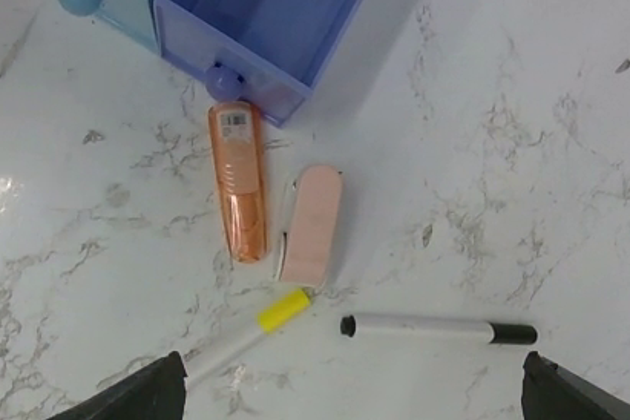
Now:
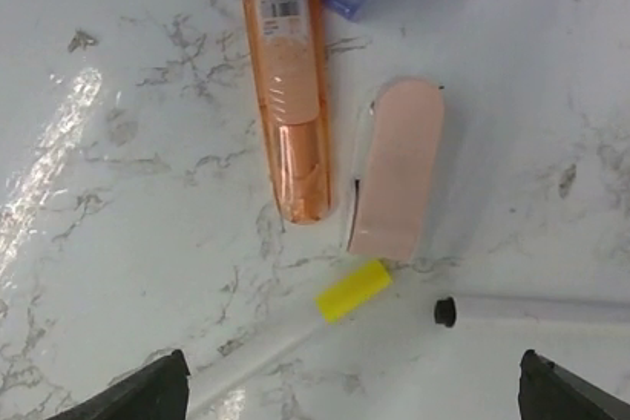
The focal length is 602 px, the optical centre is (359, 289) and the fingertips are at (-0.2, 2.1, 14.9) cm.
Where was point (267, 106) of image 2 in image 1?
[223, 182]
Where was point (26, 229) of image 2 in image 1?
[41, 267]
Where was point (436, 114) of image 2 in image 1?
[337, 189]
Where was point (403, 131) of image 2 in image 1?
[316, 198]
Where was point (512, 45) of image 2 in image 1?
[386, 146]
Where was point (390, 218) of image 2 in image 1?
[308, 258]
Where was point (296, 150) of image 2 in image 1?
[242, 212]
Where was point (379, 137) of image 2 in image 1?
[300, 202]
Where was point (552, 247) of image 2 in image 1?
[420, 280]
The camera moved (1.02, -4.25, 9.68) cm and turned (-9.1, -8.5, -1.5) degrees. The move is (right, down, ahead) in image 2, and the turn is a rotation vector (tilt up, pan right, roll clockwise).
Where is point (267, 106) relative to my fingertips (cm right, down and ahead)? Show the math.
In image 1: (223, 182)
Lens distortion: small
Corrected for the turn = (223, 182) rotated by (9.1, 8.5, 1.5) degrees = (315, 81)
Parallax in x = 315 − 267 = 48 px
Pixels from centre = 315 − 359 = -44 px
Depth = (focal length × move right − pixels from centre × move ahead) ÷ parallax = (602 × 1.02 − (-44) × 9.68) ÷ 48 = (614.04 − (-425.92)) ÷ 48 = 1039.96 ÷ 48 = 21.7 cm
Right of the camera = (x − centre x) × depth ÷ focal length = (267 − 359) × 21.7 ÷ 602 = -3.3 cm
Down from the camera = (y − centre y) × depth ÷ focal length = (106 − 289) × 21.7 ÷ 602 = -6.6 cm
Offset = (right, down, depth) − fingertips = (-3.3, -6.6, 21.7) − (-0.2, 2.1, 14.9) = (-3.1, -8.7, 6.8) cm
Would the fingertips close on that exact spot? no
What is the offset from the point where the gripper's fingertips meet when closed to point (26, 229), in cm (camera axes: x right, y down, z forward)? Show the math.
In image 1: (41, 267)
Lens distortion: small
Corrected for the turn = (41, 267) rotated by (9.1, 8.5, 1.5) degrees = (145, 167)
Parallax in x = 145 − 26 = 119 px
Pixels from centre = 145 − 359 = -214 px
Depth = (focal length × move right − pixels from centre × move ahead) ÷ parallax = (602 × 1.02 − (-214) × 9.68) ÷ 119 = (614.04 − (-2071.52)) ÷ 119 = 2685.56 ÷ 119 = 22.6 cm
Right of the camera ≈ -12.7 cm
Down from the camera ≈ -2.3 cm
Offset = (right, down, depth) − fingertips = (-12.7, -2.3, 22.6) − (-0.2, 2.1, 14.9) = (-12.5, -4.4, 7.7) cm
Would the fingertips close on that exact spot? no
